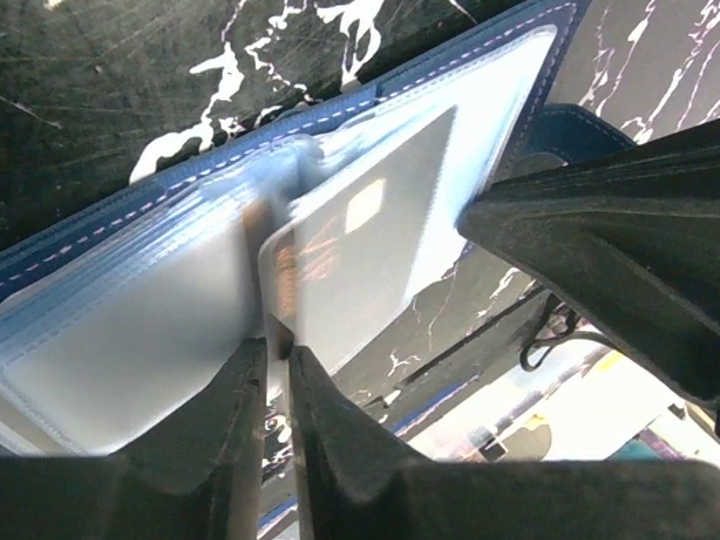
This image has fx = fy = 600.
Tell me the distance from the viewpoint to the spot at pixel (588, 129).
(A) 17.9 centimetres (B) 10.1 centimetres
(A)
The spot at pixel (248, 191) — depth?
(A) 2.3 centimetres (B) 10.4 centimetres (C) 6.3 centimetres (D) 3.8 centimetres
(B)
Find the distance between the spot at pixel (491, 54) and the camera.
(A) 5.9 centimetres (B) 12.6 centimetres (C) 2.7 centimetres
(B)
